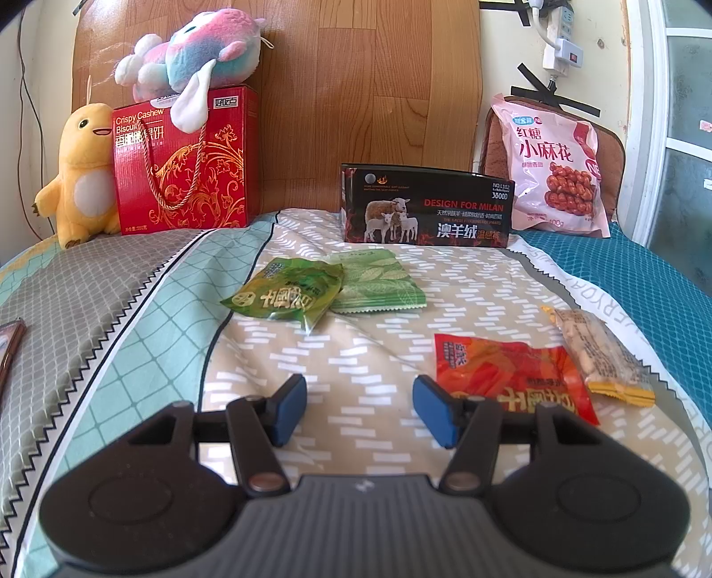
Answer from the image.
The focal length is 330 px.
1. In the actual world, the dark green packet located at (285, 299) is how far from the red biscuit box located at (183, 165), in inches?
11.8
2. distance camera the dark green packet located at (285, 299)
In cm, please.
21.5
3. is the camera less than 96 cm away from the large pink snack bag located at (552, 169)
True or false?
true
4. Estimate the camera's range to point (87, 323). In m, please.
0.184
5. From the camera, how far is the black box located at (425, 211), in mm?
345
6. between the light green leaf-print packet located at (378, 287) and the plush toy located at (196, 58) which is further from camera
plush toy
